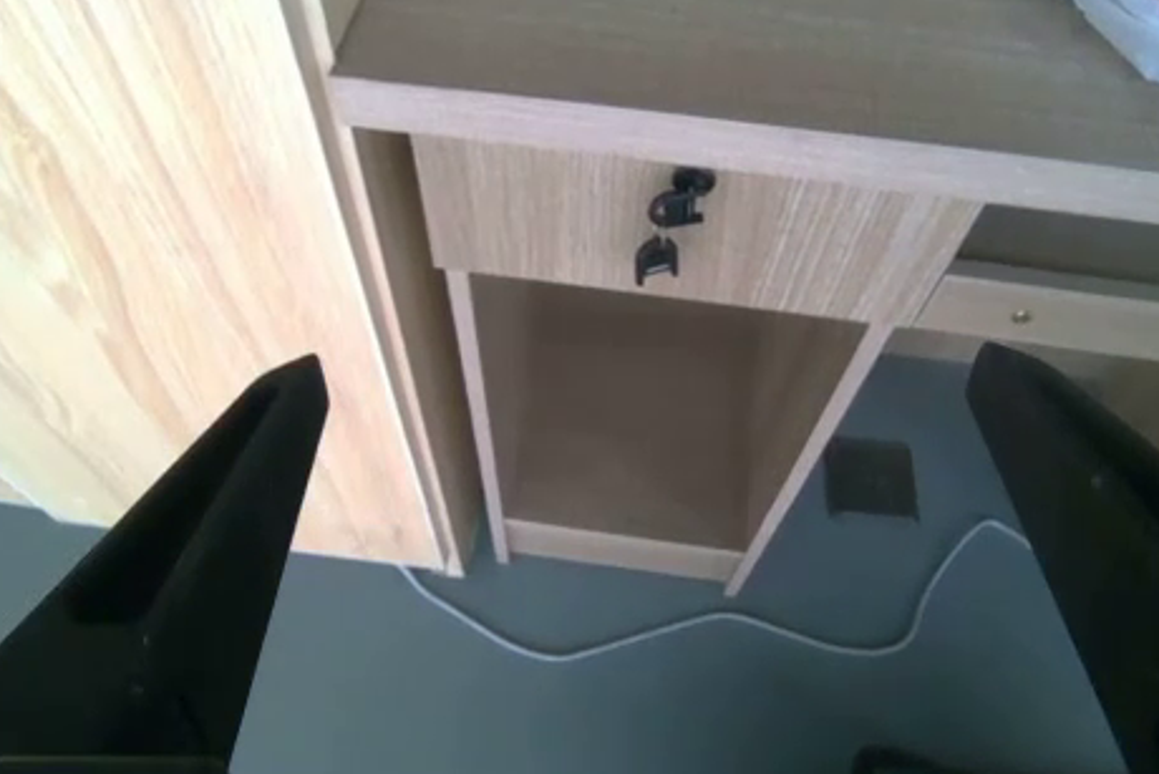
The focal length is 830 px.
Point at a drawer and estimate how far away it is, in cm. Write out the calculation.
Location: (815, 248)
Opposite edges: (424, 200), (944, 264)
Apparent span = sqrt((944 - 424)^2 + (264 - 200)^2) = 524 px
Real span: about 28.8 cm
Depth = focal length * real span / apparent span = 830 * 28.8 / 524 = 45.6 cm
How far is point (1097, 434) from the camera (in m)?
0.103
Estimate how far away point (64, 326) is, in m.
0.561
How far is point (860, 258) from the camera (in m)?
0.456
